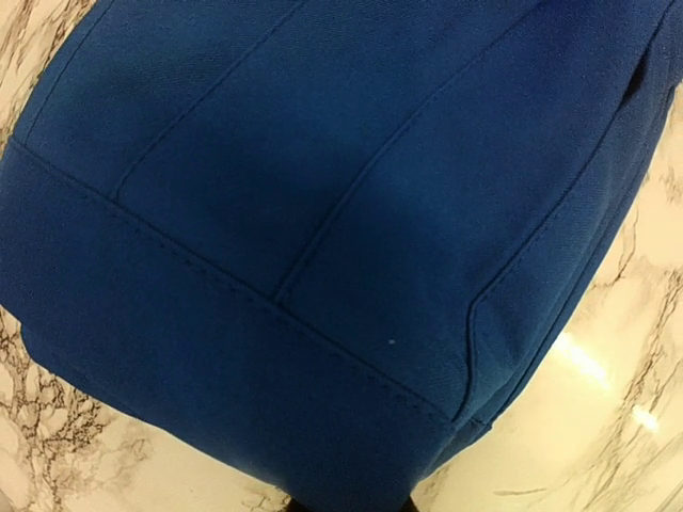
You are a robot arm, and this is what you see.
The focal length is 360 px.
Is the spot at pixel (460, 440) in excess of 30 centimetres from the lens? True or false?
false
Is the spot at pixel (195, 25) in excess of 5.3 centimetres from the lens? True or false?
true
Is the spot at pixel (430, 490) in excess of 5 centimetres from the lens? True or false?
true
Is the spot at pixel (476, 426) in excess of 30 centimetres from the lens? True or false?
false
